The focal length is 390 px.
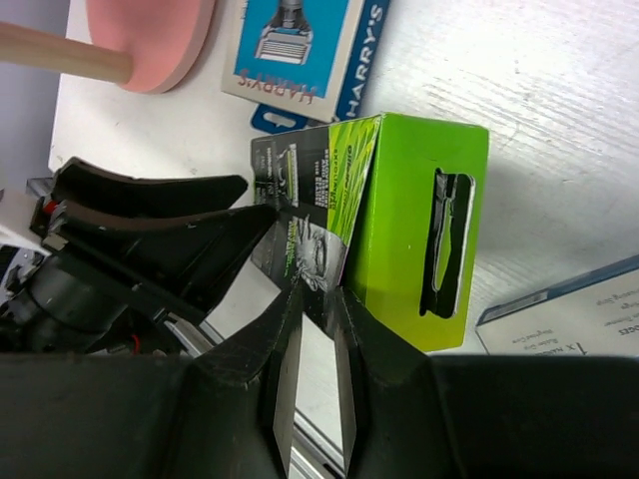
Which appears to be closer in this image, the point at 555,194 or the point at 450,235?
the point at 450,235

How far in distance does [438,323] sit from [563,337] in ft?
0.35

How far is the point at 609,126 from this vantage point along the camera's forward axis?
216 millimetres

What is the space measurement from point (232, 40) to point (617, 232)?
29.7 cm

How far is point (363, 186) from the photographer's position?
5.34 inches

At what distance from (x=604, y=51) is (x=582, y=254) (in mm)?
113

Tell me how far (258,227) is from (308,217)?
0.222 feet

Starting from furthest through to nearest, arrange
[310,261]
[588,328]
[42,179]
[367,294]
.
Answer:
[42,179], [588,328], [310,261], [367,294]

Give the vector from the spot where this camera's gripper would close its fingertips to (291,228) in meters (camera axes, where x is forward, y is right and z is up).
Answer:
(0.064, -0.011, 0.024)

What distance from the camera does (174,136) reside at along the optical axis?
0.41m

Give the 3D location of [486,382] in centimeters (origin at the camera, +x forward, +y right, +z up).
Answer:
(3.2, 1.4, -1.2)

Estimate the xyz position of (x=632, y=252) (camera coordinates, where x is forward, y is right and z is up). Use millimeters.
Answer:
(217, 176, -8)

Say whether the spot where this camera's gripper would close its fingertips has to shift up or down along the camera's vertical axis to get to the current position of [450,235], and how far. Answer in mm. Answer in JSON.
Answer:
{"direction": "up", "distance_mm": 20}

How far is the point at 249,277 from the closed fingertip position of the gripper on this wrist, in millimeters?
239

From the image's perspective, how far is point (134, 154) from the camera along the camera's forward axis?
45.3 cm

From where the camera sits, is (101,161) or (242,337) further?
(101,161)

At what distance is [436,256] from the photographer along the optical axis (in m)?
0.15

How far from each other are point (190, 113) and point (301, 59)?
0.16 metres

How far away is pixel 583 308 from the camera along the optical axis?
0.671 ft

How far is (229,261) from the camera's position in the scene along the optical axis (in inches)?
9.72

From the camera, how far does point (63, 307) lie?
0.22m

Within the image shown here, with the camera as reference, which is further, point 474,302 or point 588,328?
point 474,302

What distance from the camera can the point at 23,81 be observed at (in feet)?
1.73

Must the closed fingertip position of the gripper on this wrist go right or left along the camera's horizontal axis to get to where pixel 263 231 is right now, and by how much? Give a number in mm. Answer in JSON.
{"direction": "left", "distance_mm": 32}

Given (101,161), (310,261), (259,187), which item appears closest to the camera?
(310,261)

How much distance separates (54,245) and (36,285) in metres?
0.05

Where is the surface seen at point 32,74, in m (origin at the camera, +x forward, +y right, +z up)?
(0.531, -0.390, 0.224)
